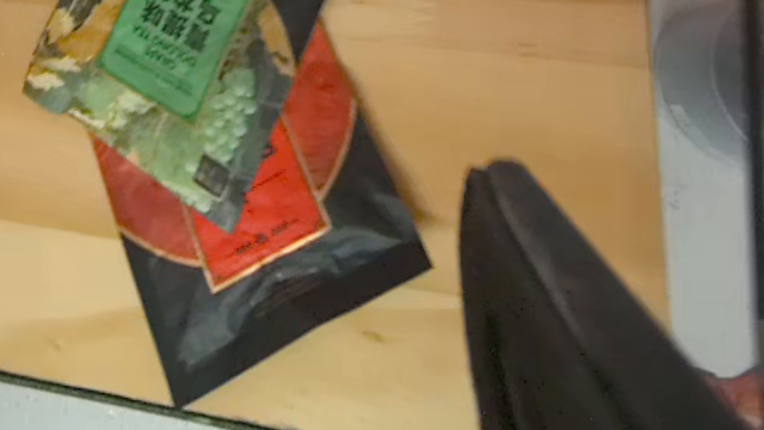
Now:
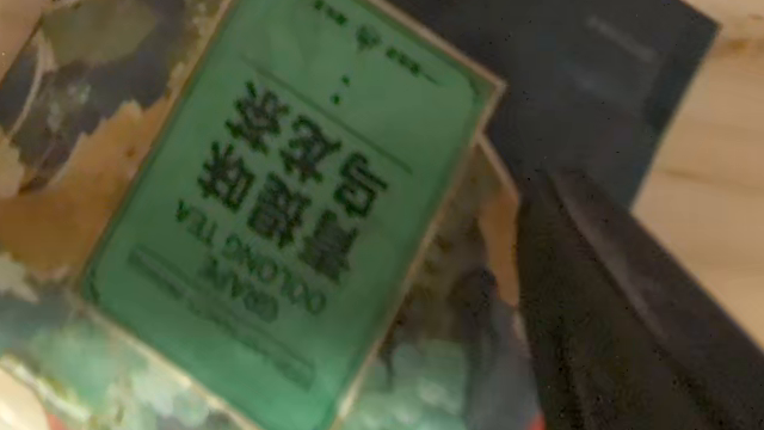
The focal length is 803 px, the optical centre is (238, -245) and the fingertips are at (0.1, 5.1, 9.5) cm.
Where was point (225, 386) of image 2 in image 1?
[155, 97]
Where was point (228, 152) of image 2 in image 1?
[153, 3]
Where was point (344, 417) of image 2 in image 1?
[205, 105]
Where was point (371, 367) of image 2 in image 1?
[215, 83]
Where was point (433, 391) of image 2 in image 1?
[240, 90]
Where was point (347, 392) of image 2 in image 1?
[206, 95]
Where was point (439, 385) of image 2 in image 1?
[242, 87]
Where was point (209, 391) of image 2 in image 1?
[149, 99]
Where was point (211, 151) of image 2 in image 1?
[146, 3]
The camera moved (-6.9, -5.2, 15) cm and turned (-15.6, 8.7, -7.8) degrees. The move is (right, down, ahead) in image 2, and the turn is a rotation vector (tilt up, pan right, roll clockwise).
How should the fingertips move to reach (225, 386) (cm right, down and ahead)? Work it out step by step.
Same point in image 1: (155, 97)
Lens distortion: small
Without the rotation = (155, 97) rotated by (15.6, -8.7, 7.8) degrees = (9, -155)
Shift in y = -155 − 386 = -541 px
Pixels from centre = -155 − (-245) = 90 px
Depth = (focal length × move down − pixels from centre × move ahead) / shift = (803 × (-5.2) − 90 × 15) / (-541) = (-4175.6 − 1350) / (-541) = -5525.6 / (-541) = 10.2 cm
Right of the camera ≈ -0.2 cm
Down from the camera ≈ 7.5 cm
From the fingertips = (right, down, depth) − fingertips = (-0.2, 7.5, 10.2) − (0.1, 5.1, 9.5) = (-0.3, 2.4, 0.7) cm
Is that point where the fingertips would close? no
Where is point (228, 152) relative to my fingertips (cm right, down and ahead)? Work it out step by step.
Same point in image 1: (153, 3)
Lens distortion: small
Without the rotation = (153, 3) rotated by (15.6, -8.7, 7.8) degrees = (15, -241)
Shift in y = -241 − 152 = -393 px
Pixels from centre = -241 − (-245) = 4 px
Depth = (focal length × move down − pixels from centre × move ahead) / shift = (803 × (-5.2) − 4 × 15) / (-393) = (-4175.6 − 60) / (-393) = -4235.6 / (-393) = 10.8 cm
Right of the camera ≈ -0.1 cm
Down from the camera ≈ 5.0 cm
From the fingertips = (right, down, depth) − fingertips = (-0.1, 5.0, 10.8) − (0.1, 5.1, 9.5) = (-0.2, -0.1, 1.3) cm
Is that point where the fingertips would close? maybe
